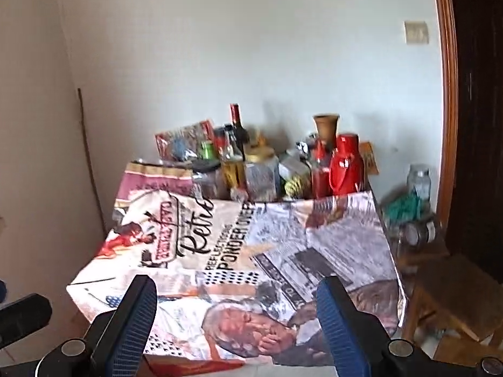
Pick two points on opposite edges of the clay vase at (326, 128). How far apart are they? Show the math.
Real span ~ 10.1 cm
Opposite edges: (326, 113), (326, 146)
Apparent span = 146 - 113 = 33 px
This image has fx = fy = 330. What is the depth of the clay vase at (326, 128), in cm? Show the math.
Depth = focal length * real span / apparent span = 330 * 10.1 / 33 = 101.0 cm
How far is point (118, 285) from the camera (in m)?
0.750
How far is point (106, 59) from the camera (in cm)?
126.0
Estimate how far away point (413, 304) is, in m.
1.013
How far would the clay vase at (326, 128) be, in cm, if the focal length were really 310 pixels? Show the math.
Depth = focal length * real span / apparent span = 310 * 10.1 / 33 = 94.9 cm
